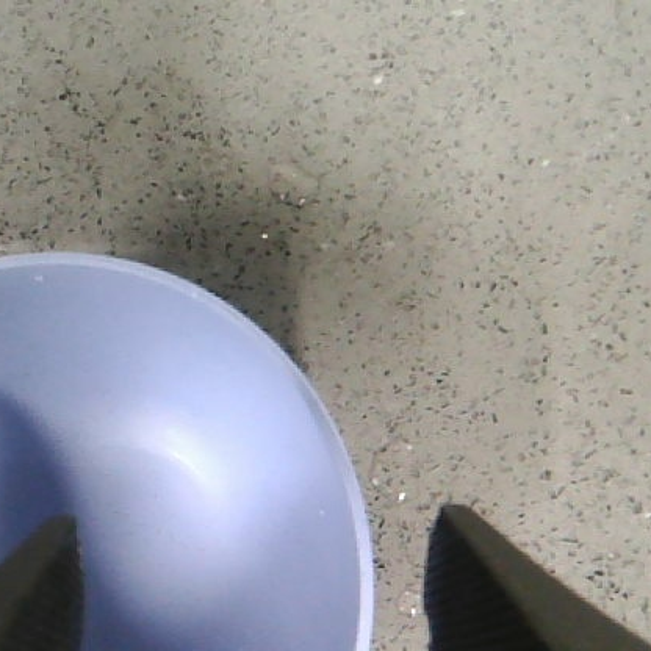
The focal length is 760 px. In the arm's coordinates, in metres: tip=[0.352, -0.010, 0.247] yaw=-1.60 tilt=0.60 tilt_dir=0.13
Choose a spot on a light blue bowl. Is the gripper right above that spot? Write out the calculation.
Light blue bowl: pixel (24, 390)
Spot straight below the gripper: (301, 555)
Gap right in the image ≈ -0.081 m
Gap up in the image ≈ 0.050 m
Image right, in the arm's axes = (cos(yaw), sin(yaw)) = (cos(-1.60), sin(-1.60)) = (-0.029, -1.000)
Image up, in the arm's axes = (-sin(yaw), cos(yaw)) = (1.000, -0.029)
Move = gap right × image right + gap up × image up = -0.081 × (-0.029, -1.000) + 0.050 × (1.000, -0.029) = (0.052, 0.080) m
New position = tip + move = (0.352, -0.010) + (0.052, 0.080) = (0.404, 0.070) m
Length of the move = √(0.052² + 0.080²) = 0.095 m
Lined up (within 0.02 m)? 0.095 ≥ 0.02, so no
